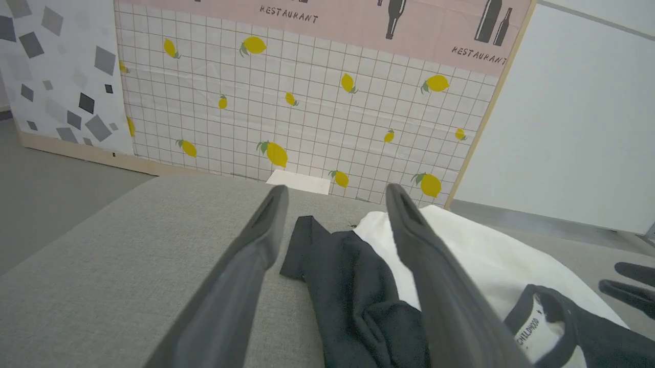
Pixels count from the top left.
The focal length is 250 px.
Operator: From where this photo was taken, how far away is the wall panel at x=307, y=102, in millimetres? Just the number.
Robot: 836
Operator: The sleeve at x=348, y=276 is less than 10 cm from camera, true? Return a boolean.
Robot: False
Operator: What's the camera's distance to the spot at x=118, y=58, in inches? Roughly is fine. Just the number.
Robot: 32
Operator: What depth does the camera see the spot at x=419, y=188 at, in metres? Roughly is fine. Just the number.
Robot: 0.94
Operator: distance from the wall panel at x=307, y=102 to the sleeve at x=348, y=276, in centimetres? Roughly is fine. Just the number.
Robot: 69
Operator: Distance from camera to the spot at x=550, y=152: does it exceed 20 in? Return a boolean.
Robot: True
